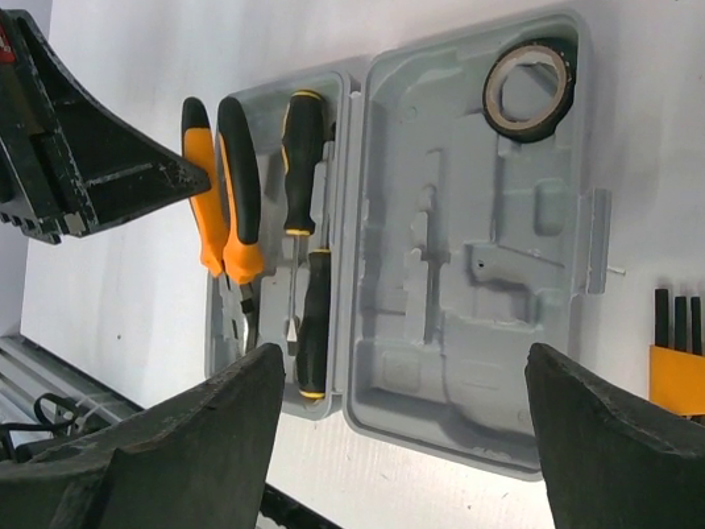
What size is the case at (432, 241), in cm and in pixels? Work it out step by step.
Real size ≈ 20.6 cm
Edge pixels: (413, 44), (453, 458)
Apparent size = √((453 − 413)² + (458 − 44)²) = 416 px
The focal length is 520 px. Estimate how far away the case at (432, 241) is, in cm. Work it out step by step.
Distance from the camera = focal length × real size / apparent size = 520 × 20.6 / 416 = 25.8 cm
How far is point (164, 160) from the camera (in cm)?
28.7
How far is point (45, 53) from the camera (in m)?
0.23
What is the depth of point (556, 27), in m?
0.22
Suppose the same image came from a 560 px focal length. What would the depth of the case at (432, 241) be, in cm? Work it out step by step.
Distance from the camera = focal length × real size / apparent size = 560 × 20.6 / 416 = 27.7 cm
